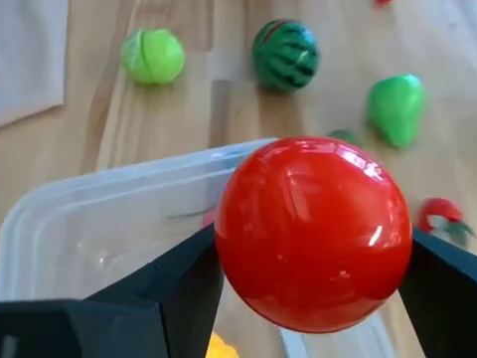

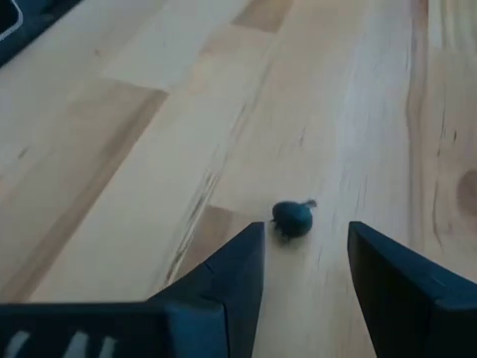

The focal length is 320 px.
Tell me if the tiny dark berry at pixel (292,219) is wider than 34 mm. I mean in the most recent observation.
No.
